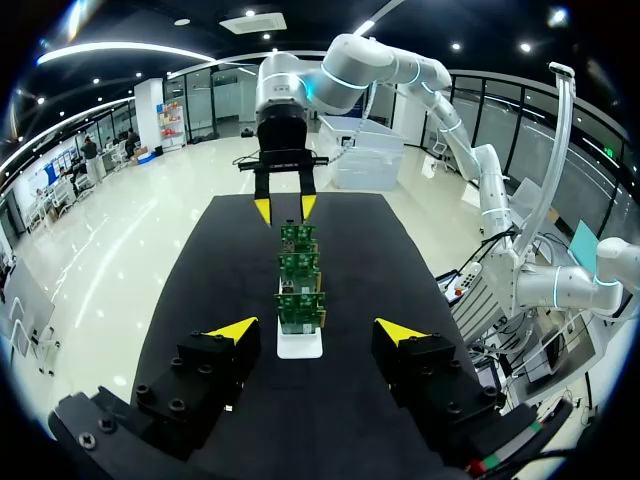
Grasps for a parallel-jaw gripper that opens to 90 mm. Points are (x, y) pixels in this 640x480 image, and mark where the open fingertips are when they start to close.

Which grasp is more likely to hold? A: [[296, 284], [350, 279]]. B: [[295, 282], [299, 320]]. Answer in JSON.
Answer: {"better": "B", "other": "misses"}

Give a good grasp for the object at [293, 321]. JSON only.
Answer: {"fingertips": [[270, 305], [329, 300]]}

